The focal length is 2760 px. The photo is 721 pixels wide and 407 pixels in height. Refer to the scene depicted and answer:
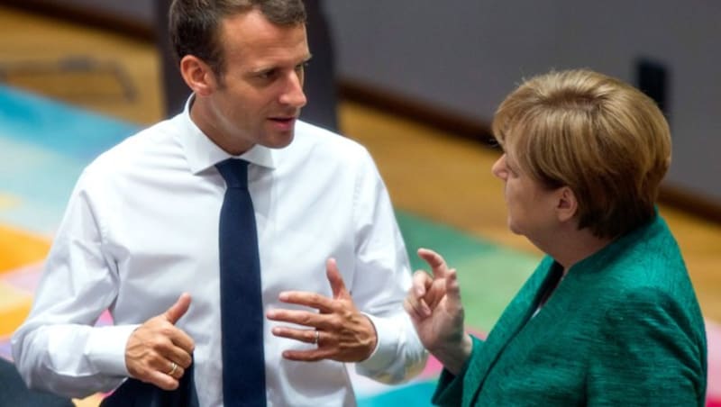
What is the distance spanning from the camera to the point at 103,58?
16.7 m

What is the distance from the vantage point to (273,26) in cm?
493

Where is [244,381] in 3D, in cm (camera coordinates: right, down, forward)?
(-22, 33, 518)

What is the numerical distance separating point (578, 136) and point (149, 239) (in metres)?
1.11

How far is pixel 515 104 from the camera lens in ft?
14.8

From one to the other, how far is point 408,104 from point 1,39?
392cm

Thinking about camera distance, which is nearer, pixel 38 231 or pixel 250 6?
pixel 250 6

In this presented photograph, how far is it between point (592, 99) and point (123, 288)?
3.80ft

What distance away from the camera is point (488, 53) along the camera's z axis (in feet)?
44.1

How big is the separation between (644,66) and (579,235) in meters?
7.44

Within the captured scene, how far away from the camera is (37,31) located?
58.7 feet

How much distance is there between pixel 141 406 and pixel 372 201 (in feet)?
2.07

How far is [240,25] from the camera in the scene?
4.93m

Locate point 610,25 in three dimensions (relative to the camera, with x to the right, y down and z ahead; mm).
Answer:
(1101, -784, 12141)

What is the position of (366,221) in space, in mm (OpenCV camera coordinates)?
(11, 36, 5320)

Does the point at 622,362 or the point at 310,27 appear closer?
the point at 622,362

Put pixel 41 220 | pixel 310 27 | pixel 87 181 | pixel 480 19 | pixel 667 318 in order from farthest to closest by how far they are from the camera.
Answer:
pixel 480 19 → pixel 41 220 → pixel 310 27 → pixel 87 181 → pixel 667 318

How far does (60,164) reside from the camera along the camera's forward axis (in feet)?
41.5

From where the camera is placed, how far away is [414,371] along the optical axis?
17.9ft

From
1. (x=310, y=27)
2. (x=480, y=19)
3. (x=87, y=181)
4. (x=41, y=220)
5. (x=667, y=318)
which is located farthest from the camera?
(x=480, y=19)

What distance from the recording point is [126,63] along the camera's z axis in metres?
16.6

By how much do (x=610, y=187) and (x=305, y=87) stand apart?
5214mm

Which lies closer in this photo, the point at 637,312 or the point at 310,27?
the point at 637,312
